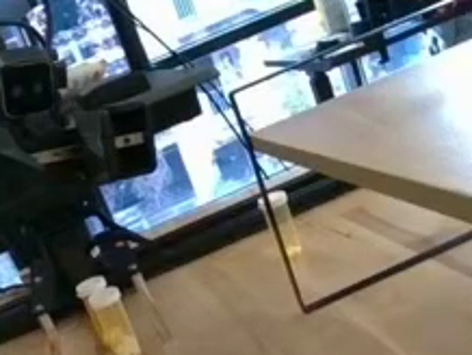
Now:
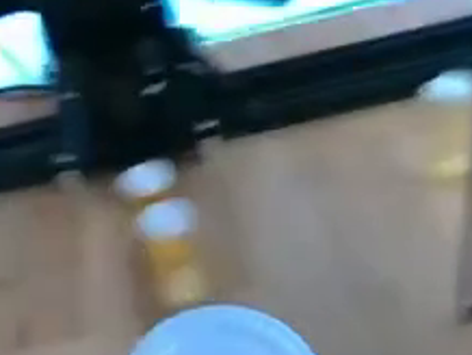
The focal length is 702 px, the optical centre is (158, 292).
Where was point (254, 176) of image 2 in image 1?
[172, 289]
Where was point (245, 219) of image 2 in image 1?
[168, 310]
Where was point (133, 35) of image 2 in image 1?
[74, 220]
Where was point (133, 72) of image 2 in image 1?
[78, 243]
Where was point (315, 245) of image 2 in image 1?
[212, 309]
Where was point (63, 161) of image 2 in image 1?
[39, 309]
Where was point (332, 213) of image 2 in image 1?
[222, 291]
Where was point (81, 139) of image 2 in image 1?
[49, 294]
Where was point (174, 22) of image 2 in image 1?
[102, 208]
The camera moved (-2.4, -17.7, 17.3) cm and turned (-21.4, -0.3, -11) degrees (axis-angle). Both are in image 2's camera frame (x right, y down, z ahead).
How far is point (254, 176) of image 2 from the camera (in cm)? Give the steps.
Same point in image 1: (172, 289)
Lens distortion: small
Corrected for the turn = (172, 289) rotated by (21.4, 0.3, 11) degrees = (204, 19)
Shift in y = 19 - 176 = -157 px
Pixels from centre = 19 - 292 = -273 px
Depth = (focal length · move down - pixels from centre · move ahead) / shift = (702 · (-17.7) - (-273) · 17.3) / (-157) = (-12425.4 - (-4722.9)) / (-157) = -7702.5 / (-157) = 49.1 cm
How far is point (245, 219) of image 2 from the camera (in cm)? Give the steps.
Same point in image 1: (168, 310)
Lens distortion: small
Corrected for the turn = (168, 310) rotated by (21.4, 0.3, 11) degrees = (195, 41)
Shift in y = 41 - 219 = -178 px
Pixels from centre = 41 - 292 = -251 px
Depth = (focal length · move down - pixels from centre · move ahead) / shift = (702 · (-17.7) - (-251) · 17.3) / (-178) = (-12425.4 - (-4342.3)) / (-178) = -8083.1 / (-178) = 45.4 cm
